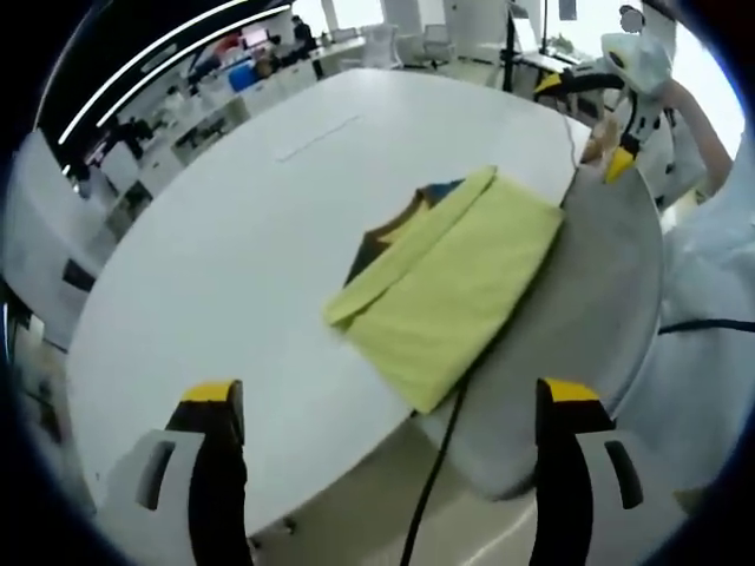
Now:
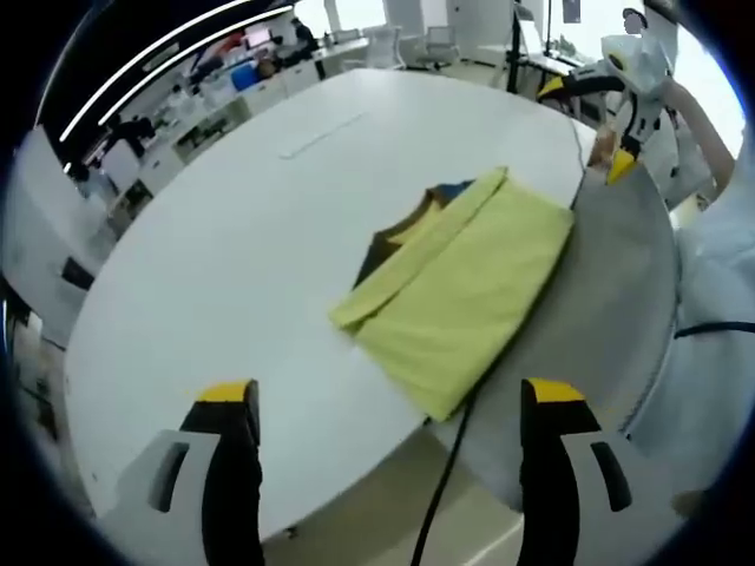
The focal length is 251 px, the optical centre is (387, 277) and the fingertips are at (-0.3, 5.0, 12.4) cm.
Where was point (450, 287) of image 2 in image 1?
[437, 284]
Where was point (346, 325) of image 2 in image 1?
[336, 322]
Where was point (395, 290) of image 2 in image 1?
[384, 288]
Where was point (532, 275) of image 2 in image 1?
[519, 272]
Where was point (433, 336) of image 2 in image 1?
[421, 332]
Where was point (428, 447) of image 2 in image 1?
[415, 440]
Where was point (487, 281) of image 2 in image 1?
[474, 278]
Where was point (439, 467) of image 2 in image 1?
[428, 461]
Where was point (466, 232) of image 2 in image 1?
[455, 231]
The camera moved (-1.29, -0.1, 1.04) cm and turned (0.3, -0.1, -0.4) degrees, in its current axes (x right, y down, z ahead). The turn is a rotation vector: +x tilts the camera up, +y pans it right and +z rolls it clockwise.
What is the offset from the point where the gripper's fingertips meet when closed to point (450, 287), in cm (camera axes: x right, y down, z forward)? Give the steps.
In image 1: (437, 284)
Lens distortion: small
Without the rotation = (437, 284) rotated by (-0.3, 0.1, 0.4) degrees = (437, 286)
Disparity in x = 437 - 450 = -13 px
Pixels from centre = 437 - 387 = 50 px
Depth = (focal length · move right - pixels from centre · move ahead) / disparity = (251 · (-1.29) - 50 · 1.04) / (-13) = (-323.79 - 52) / (-13) = -375.79 / (-13) = 28.9 cm
Right of the camera ≈ 7.4 cm
Down from the camera ≈ 1.2 cm
Offset = (right, down, depth) - fingertips = (7.4, 1.2, 28.9) - (-0.3, 5.0, 12.4) = (7.7, -3.8, 16.5) cm
If I closed now, would that point be between the fingertips? no
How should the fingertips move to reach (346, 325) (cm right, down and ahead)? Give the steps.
In image 1: (336, 322)
Lens distortion: small
Without the rotation = (336, 322) rotated by (-0.3, 0.1, 0.4) degrees = (336, 323)
Disparity in x = 336 - 346 = -10 px
Pixels from centre = 336 - 387 = -51 px
Depth = (focal length · move right - pixels from centre · move ahead) / disparity = (251 · (-1.29) - (-51) · 1.04) / (-10) = (-323.79 - (-53.04)) / (-10) = -270.75 / (-10) = 27.1 cm
Right of the camera ≈ -4.6 cm
Down from the camera ≈ 5.3 cm
Offset = (right, down, depth) - fingertips = (-4.6, 5.3, 27.1) - (-0.3, 5.0, 12.4) = (-4.3, 0.3, 14.7) cm
If I closed now, would that point be between the fingertips? no
